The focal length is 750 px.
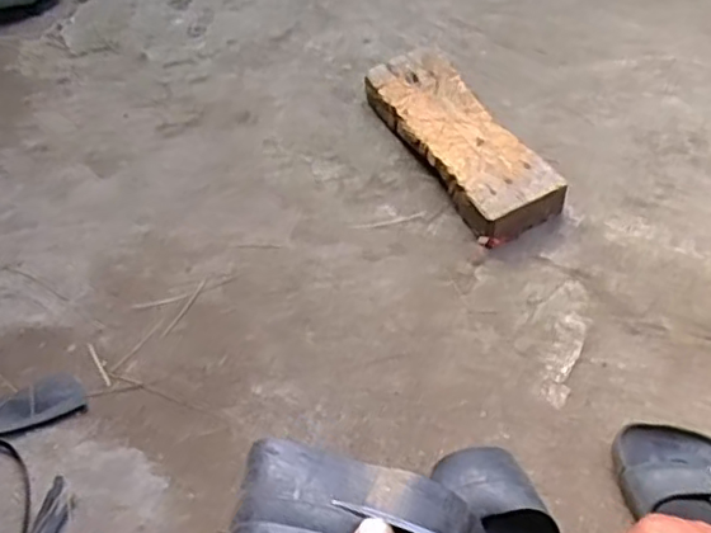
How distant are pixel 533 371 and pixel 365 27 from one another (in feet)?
1.84

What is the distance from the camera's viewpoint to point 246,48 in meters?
1.06

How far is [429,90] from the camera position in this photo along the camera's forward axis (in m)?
0.94

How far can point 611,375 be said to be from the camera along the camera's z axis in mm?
766

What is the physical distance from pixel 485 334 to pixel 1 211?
596mm

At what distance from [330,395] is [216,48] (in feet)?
1.84

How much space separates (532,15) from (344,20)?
0.885 ft

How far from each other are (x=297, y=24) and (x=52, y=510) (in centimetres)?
72.0

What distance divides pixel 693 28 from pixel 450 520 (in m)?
0.93

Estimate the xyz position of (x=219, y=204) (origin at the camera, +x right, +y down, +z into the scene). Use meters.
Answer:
(-0.166, -0.075, 0.918)

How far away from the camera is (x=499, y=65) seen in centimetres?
101.9

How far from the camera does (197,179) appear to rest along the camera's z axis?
941 millimetres

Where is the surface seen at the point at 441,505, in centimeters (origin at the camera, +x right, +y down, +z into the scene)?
(3.8, 10.6, 33.3)

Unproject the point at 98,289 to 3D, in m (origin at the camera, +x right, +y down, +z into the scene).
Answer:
(-0.286, 0.026, 0.838)

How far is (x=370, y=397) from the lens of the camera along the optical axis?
29.84 inches

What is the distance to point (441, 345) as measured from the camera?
31.20 inches

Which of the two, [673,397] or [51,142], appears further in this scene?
[51,142]

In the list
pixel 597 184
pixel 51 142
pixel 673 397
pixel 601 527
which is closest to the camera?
pixel 601 527

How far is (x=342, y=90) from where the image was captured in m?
1.01

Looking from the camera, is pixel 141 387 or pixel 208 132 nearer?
pixel 141 387

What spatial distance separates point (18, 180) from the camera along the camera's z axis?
0.95m

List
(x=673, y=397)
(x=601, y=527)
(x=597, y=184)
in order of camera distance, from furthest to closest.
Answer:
(x=597, y=184), (x=673, y=397), (x=601, y=527)

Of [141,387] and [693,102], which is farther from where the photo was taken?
[693,102]
